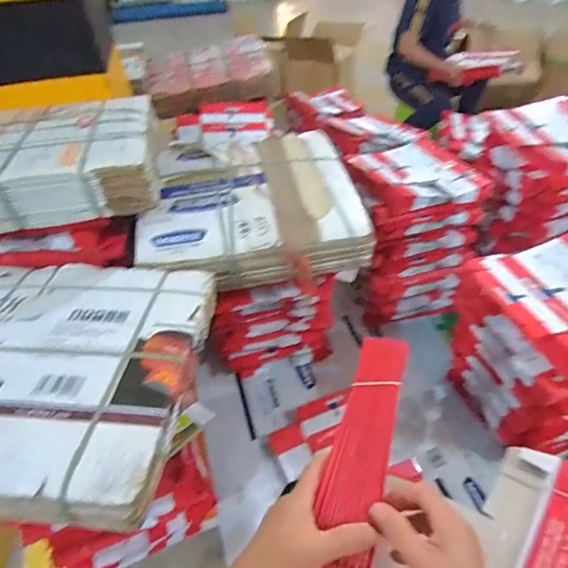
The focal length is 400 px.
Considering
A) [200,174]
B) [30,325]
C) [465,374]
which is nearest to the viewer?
[30,325]

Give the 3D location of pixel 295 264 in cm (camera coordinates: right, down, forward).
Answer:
(2.6, -4.3, 87.7)

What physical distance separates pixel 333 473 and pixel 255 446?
30.41 inches

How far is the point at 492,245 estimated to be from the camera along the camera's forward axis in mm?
1401

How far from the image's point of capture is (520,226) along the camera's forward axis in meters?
1.328

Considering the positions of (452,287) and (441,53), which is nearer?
(452,287)

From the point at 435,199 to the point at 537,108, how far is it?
2.013 feet

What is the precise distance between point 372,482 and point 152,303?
0.502 m

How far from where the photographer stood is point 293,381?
4.112ft

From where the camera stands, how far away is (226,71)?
4.924ft

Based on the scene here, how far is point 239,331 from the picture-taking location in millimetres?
1165

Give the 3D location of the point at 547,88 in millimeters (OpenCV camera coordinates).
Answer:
(1522, -1127, 2299)

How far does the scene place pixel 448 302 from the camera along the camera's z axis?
4.390 feet

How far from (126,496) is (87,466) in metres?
0.068

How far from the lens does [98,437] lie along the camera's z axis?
55.2 centimetres

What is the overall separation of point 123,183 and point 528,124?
4.182 feet

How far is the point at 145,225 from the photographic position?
35.10 inches

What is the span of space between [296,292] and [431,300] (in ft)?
1.816

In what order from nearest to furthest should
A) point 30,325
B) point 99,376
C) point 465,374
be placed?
point 99,376 < point 30,325 < point 465,374

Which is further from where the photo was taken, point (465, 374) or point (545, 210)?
point (545, 210)

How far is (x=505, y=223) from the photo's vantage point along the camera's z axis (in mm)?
1342

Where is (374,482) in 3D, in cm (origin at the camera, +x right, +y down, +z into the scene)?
(8.6, 18.9, 37.9)

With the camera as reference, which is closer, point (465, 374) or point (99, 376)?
point (99, 376)
